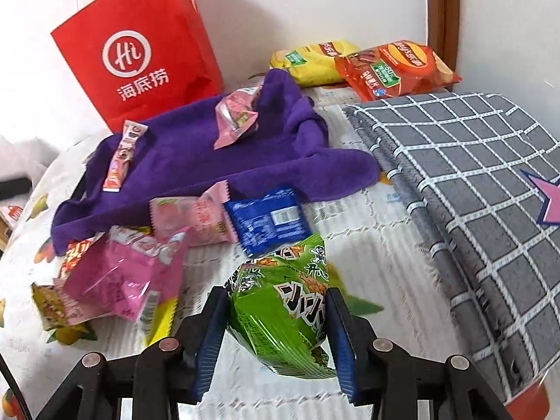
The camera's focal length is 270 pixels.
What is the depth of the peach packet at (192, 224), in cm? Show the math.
Physical span ≈ 4.4 cm
Endpoints: (187, 196), (197, 245)
Span in the image = sqrt((197 - 187)^2 + (245 - 196)^2) = 50 px
Distance from the camera = focal length * physical span / span in the image = 270 * 4.4 / 50 = 23.8 cm
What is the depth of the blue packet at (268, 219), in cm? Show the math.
Physical span ≈ 5.7 cm
Endpoints: (236, 231), (301, 207)
Span in the image = sqrt((301 - 236)^2 + (231 - 207)^2) = 69 px
Distance from the camera = focal length * physical span / span in the image = 270 * 5.7 / 69 = 22.3 cm
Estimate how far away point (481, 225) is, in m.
0.152
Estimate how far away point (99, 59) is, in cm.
29.4
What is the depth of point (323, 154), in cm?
21.7
